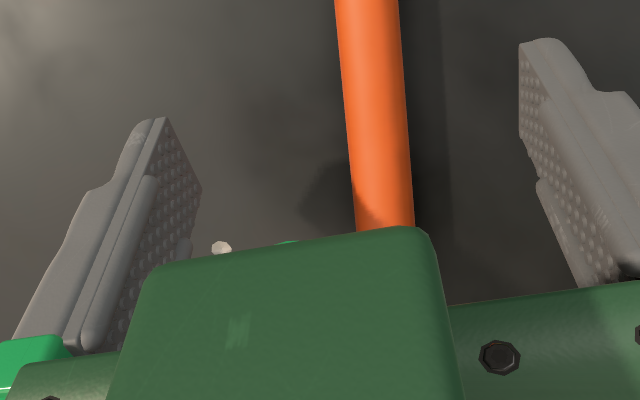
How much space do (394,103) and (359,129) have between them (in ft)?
0.044

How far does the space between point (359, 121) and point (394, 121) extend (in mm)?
11

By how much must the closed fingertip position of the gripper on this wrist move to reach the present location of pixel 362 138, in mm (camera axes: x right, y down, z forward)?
(7, 2, 19)

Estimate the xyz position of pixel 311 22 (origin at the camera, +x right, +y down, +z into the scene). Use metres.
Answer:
(-0.003, -0.060, 0.189)

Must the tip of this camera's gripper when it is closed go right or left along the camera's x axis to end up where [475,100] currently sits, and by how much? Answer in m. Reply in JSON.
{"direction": "right", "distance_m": 0.046}

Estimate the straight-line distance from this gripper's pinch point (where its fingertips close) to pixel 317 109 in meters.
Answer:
0.040

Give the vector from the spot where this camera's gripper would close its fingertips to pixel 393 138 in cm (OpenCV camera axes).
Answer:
(1.6, 0.2, 1.8)

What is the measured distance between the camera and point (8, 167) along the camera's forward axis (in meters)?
0.213

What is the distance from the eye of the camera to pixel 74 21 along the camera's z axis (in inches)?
7.82

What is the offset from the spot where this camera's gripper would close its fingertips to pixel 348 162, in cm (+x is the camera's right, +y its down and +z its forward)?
(0.3, 0.8, 4.0)

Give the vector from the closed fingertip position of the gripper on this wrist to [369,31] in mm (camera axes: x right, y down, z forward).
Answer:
(8, -30, 12)

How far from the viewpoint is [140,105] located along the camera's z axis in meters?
0.202

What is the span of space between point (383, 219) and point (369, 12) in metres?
0.064

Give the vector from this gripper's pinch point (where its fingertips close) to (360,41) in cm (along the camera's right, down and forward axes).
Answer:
(0.5, -2.7, 1.2)

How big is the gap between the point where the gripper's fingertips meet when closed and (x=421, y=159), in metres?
0.047

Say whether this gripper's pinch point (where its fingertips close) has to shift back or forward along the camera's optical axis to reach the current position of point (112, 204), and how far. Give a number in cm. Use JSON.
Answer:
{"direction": "back", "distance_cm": 3.0}

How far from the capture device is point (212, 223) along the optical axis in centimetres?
20.7

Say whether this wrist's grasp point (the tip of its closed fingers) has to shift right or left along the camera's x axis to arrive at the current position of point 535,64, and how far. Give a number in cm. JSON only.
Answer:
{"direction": "right", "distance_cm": 4.4}

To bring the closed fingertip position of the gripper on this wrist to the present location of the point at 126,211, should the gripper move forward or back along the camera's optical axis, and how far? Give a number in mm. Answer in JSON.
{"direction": "back", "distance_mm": 32}

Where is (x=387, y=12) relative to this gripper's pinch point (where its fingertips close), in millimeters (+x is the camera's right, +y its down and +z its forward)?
(14, -35, 12)
